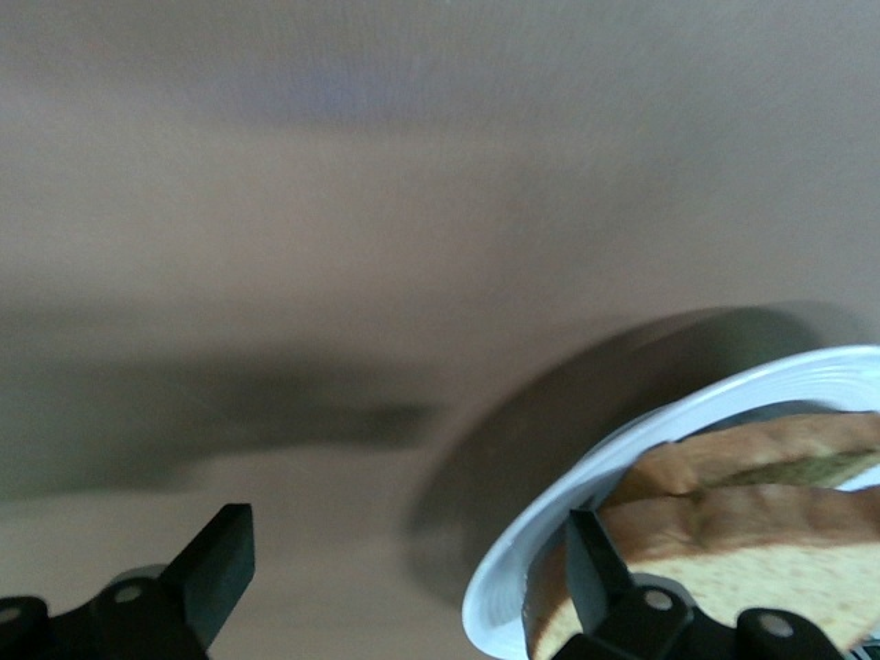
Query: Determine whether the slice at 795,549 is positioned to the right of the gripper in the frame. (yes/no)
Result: Yes.
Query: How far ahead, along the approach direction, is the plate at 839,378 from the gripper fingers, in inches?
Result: Around 1.2 inches.
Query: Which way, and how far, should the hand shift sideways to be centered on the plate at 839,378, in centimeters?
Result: 15.3 centimeters right.
